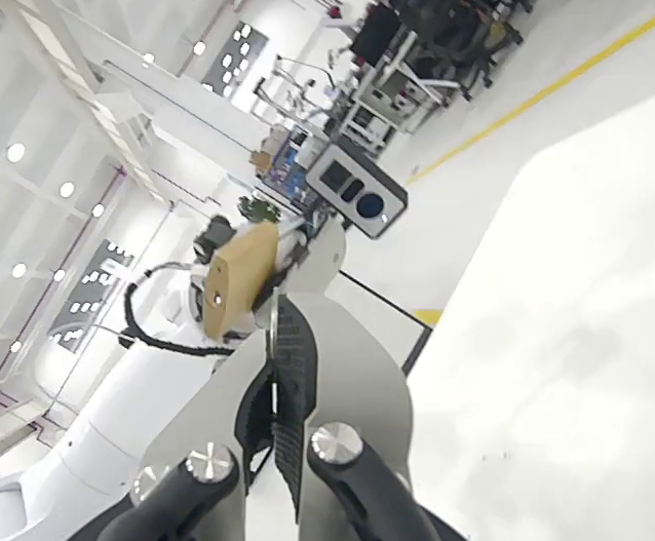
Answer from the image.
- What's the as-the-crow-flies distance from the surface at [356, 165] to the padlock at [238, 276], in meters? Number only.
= 0.157
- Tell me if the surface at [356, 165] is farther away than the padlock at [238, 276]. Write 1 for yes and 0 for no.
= 1
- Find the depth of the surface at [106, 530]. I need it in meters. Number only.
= 0.066
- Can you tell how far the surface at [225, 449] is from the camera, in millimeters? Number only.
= 84
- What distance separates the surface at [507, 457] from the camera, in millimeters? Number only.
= 364
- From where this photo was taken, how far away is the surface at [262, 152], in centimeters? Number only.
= 510.9
